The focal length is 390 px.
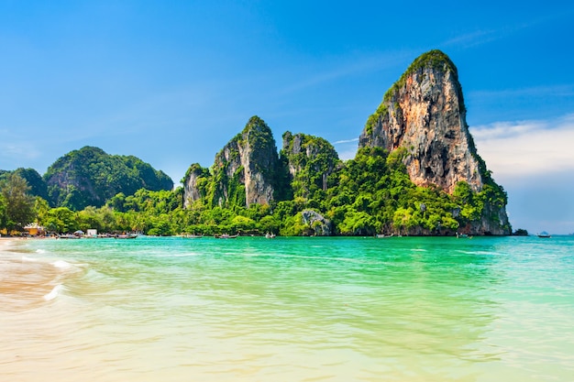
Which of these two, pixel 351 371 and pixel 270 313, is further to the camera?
pixel 270 313

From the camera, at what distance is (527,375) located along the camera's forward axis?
5508mm

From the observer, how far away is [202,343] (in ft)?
21.7

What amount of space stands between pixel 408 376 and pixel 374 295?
7.05 m

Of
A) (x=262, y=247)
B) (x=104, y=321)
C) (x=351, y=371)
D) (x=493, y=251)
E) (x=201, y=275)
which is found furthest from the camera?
(x=262, y=247)

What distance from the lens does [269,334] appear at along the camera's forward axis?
726 cm

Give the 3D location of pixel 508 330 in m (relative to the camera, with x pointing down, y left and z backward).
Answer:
(2.86, -4.55, -8.02)

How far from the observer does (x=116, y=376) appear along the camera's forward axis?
5.09 meters

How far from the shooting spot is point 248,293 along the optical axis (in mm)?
12250

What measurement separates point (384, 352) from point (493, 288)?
32.6ft

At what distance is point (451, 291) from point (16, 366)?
40.0 feet

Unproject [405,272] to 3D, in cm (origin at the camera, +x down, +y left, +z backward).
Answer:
(412, -600, -1972)

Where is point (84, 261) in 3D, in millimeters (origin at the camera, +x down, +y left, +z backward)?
(4667, 13363, -25812)

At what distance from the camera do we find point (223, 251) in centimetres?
4169

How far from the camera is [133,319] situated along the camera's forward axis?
8.48 metres

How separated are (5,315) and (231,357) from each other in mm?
6137

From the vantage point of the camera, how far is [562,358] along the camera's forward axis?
625 centimetres

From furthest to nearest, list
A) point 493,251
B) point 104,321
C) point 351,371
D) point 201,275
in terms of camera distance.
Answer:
point 493,251 → point 201,275 → point 104,321 → point 351,371

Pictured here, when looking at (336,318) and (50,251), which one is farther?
(50,251)

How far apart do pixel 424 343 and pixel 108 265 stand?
20594mm

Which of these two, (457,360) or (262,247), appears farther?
(262,247)

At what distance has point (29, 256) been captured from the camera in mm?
28188

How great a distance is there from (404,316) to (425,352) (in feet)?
9.33
